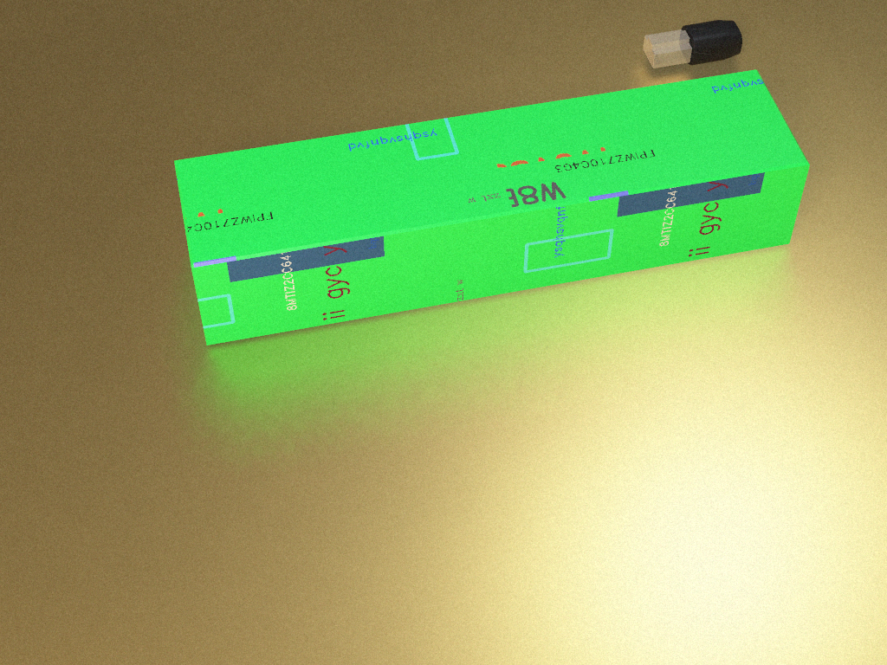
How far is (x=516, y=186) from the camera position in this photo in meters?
0.465

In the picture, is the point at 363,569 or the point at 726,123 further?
the point at 726,123

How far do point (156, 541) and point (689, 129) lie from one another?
21.3 cm

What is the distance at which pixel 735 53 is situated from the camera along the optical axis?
1.833 feet

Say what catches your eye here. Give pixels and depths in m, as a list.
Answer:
- plug [694, 44]: 0.551 m

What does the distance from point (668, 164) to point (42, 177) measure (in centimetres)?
22.0

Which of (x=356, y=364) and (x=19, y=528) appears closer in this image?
(x=19, y=528)

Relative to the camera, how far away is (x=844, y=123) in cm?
54.0

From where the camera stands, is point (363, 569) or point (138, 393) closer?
point (363, 569)

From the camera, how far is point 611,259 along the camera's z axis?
48.6 centimetres

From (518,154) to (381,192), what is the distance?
4.7 centimetres

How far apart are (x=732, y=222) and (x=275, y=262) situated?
151 millimetres

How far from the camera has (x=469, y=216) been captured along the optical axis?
1.499 ft

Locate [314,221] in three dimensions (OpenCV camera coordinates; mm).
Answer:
(-40, -34, 456)

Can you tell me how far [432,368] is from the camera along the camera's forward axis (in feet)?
1.535

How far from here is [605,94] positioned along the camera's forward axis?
49.3 centimetres

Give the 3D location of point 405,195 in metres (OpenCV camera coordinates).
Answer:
(-0.012, -0.043, 0.463)

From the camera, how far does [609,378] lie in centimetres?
46.5
